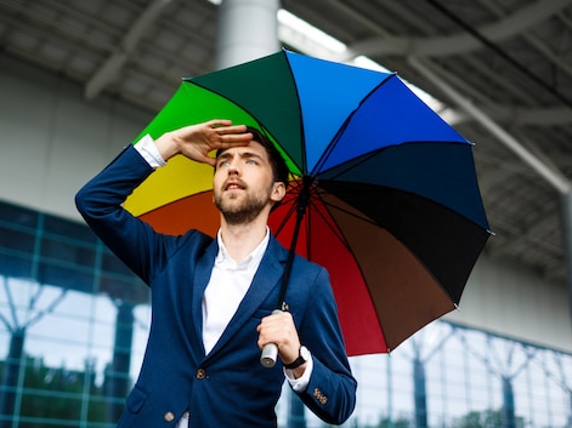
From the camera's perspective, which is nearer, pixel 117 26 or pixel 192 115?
pixel 192 115

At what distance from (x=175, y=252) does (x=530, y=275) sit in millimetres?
38204

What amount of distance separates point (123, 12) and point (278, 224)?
1681cm

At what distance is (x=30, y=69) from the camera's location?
20168mm

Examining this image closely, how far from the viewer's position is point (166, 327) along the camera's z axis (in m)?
2.21

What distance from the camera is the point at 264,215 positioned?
2.44 metres

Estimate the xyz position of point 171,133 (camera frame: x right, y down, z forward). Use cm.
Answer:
(-43, -31, 250)

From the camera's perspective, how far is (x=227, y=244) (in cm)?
238

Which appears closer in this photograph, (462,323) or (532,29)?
(532,29)

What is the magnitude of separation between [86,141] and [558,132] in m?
17.4

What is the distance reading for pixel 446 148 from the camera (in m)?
2.78

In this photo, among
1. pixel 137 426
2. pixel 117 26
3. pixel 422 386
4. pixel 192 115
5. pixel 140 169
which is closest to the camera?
pixel 137 426

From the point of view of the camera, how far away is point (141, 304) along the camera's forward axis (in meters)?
21.4

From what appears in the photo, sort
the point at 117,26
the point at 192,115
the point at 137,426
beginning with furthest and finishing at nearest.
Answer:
the point at 117,26, the point at 192,115, the point at 137,426

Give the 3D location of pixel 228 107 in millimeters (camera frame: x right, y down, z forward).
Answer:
(-237, -443, 2742)

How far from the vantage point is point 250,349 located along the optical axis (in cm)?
212

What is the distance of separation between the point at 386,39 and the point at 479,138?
8.45m

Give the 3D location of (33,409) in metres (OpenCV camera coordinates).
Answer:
(-7.03, 5.44, 18.10)

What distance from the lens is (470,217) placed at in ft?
9.52

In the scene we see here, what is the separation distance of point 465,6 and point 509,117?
6284 millimetres

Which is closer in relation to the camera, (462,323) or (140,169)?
(140,169)

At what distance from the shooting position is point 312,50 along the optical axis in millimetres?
19624

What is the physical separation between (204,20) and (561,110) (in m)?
12.8
